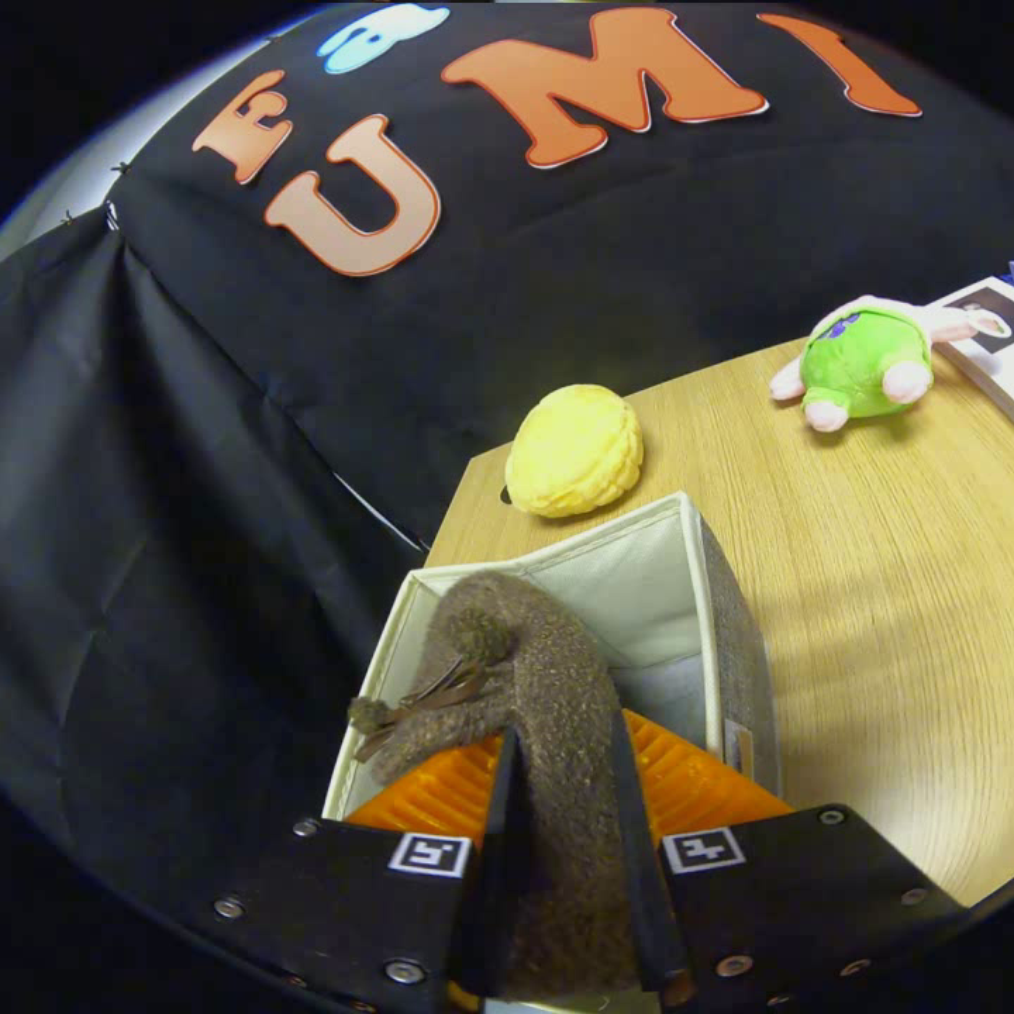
Q: If the green plush toy @ (861, 364) were pushed straight away from the yellow round plush @ (575, 449), which way would it move from the camera's view, right or left?
1. right
2. left
A: 1.
Q: Would turning the camera left reduce the error in centring the green plush toy @ (861, 364)?
1. no
2. yes
A: 1.
